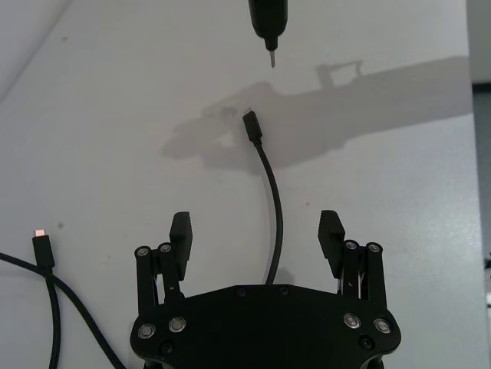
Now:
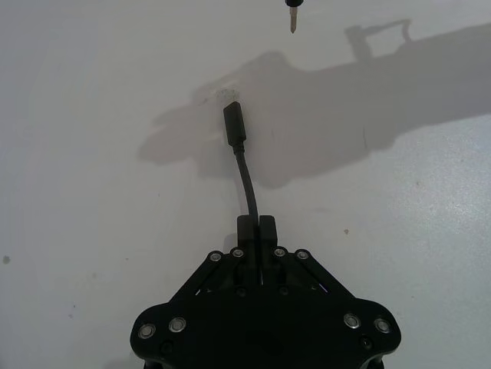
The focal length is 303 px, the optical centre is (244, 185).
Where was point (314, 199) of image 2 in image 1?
[285, 180]
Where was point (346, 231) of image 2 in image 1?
[307, 204]
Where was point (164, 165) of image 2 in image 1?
[181, 157]
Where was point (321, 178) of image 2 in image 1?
[291, 167]
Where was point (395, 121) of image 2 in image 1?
[347, 130]
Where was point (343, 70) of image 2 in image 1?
[312, 95]
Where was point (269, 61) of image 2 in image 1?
[260, 88]
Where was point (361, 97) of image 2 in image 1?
[324, 113]
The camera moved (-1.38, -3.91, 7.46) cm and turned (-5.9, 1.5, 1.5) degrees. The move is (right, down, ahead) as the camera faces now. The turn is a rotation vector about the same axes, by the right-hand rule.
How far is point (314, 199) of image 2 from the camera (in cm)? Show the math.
Match in image 1: (285, 180)
Lens distortion: small
Without the rotation = (285, 180) rotated by (5.9, -1.5, -1.5) degrees = (277, 148)
Parallax in y = 148 − 199 = -51 px
Pixels from centre = 148 − 185 = -37 px
Depth = (focal length × move down − pixels from centre × move ahead) ÷ parallax = (303 × (-3.91) − (-37) × 7.46) ÷ (-51) = (-1184.73 − (-276.02)) ÷ (-51) = -908.71 ÷ (-51) = 17.8 cm
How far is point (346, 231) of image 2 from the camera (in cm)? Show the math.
Match in image 1: (307, 204)
Lens distortion: small
Without the rotation = (307, 204) rotated by (5.9, -1.5, -1.5) degrees = (299, 171)
Parallax in y = 171 − 231 = -60 px
Pixels from centre = 171 − 185 = -14 px
Depth = (focal length × move down − pixels from centre × move ahead) ÷ parallax = (303 × (-3.91) − (-14) × 7.46) ÷ (-60) = (-1184.73 − (-104.44)) ÷ (-60) = -1080.29 ÷ (-60) = 18.0 cm
